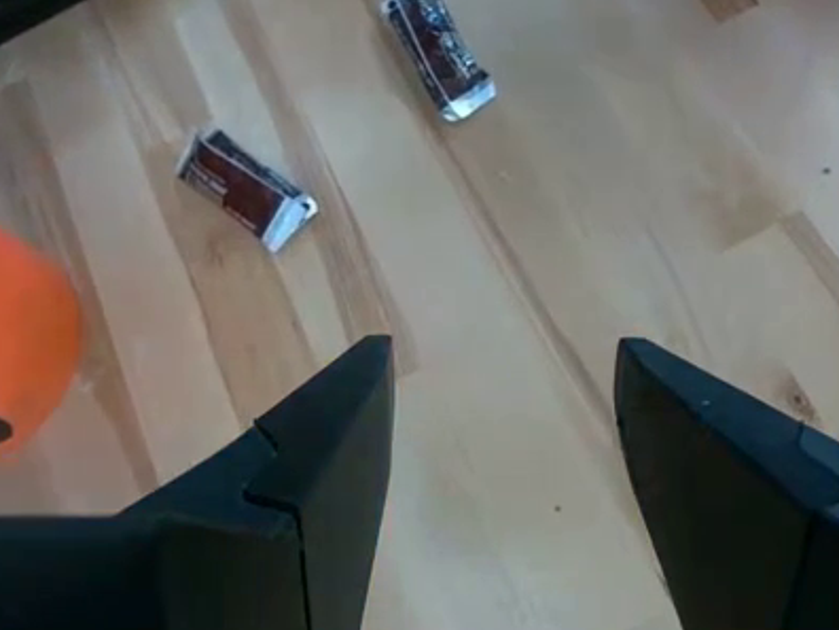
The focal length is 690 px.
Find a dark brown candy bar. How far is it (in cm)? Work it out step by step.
Pixel: (456, 83)
Edges: (415, 64), (460, 36)
Size in the image = √((460 - 415)² + (64 - 36)²) = 53 px
Actual size ≈ 2.6 cm
Depth = focal length · actual size / size in the image = 690 · 2.6 / 53 = 33.8 cm
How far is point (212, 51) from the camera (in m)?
0.370
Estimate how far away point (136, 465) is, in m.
0.311
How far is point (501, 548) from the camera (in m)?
0.278
